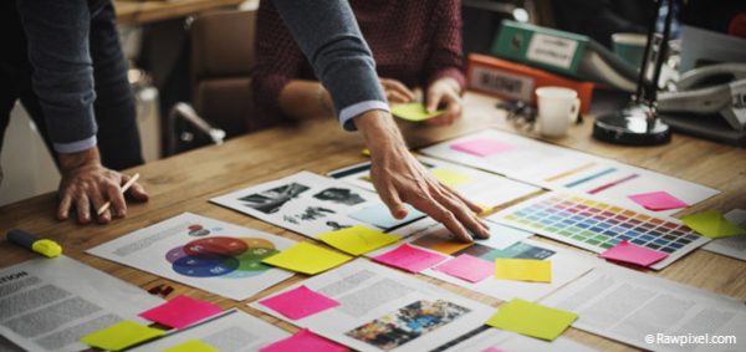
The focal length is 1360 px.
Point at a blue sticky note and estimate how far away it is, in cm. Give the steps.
Position in the image: (384, 217)
Edges: (349, 215), (424, 215)
Size in the image = 424 - 349 = 75 px
Actual size ~ 8.9 cm
Distance = focal length * actual size / size in the image = 1360 * 8.9 / 75 = 161.4 cm
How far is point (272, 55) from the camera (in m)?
2.00
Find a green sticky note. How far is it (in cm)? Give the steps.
Position in the image: (531, 320)
Edges: (490, 317), (575, 320)
Size in the image = sqrt((575 - 490)**2 + (320 - 317)**2) = 85 px
Actual size ~ 8.5 cm
Distance = focal length * actual size / size in the image = 1360 * 8.5 / 85 = 136.0 cm
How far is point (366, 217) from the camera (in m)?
1.60
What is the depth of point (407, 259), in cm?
148.5
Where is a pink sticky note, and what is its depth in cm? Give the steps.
Position in the image: (180, 312)
Edges: (141, 316), (220, 309)
Size in the image = sqrt((220 - 141)**2 + (316 - 309)**2) = 79 px
Actual size ~ 8.1 cm
Distance = focal length * actual size / size in the image = 1360 * 8.1 / 79 = 139.4 cm
